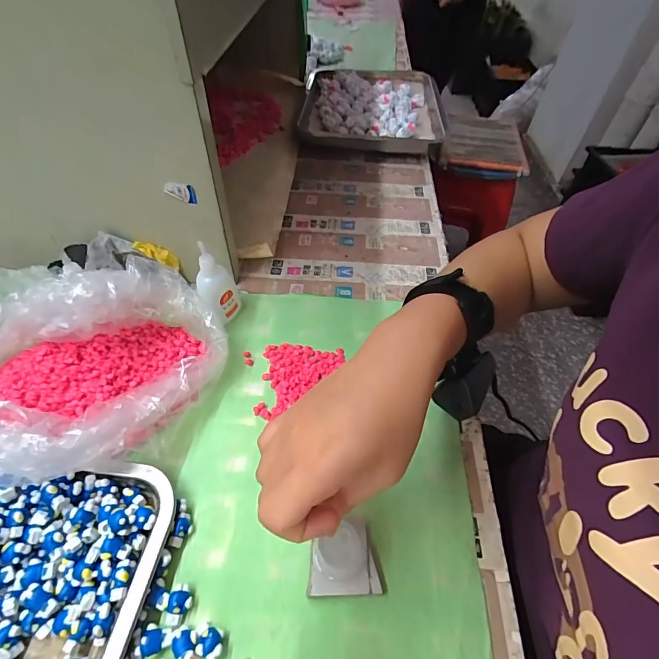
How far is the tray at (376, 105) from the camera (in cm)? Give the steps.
Edges: (297, 119), (446, 121)
True size ≈ 24.4 cm
Size in the image = √((446 - 297)² + (121 - 119)²) = 149 px
Focal length ≈ 390 px
Depth = focal length × true size / size in the image = 390 × 24.4 / 149 = 63.9 cm
